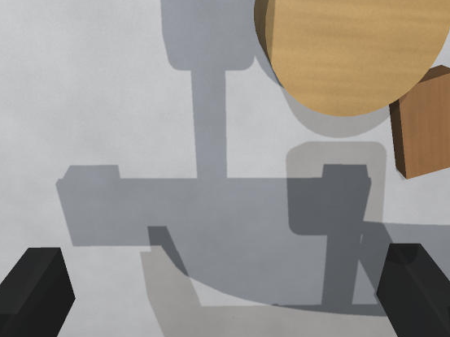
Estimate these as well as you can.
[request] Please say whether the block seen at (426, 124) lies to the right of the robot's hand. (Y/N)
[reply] Y
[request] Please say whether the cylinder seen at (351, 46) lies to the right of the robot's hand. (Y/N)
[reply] Y
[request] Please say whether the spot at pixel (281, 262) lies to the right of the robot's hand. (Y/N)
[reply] Y
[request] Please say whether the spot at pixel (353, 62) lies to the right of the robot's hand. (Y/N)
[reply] Y
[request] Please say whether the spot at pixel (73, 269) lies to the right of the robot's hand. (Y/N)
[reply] N
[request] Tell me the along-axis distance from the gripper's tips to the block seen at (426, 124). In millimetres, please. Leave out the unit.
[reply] 83
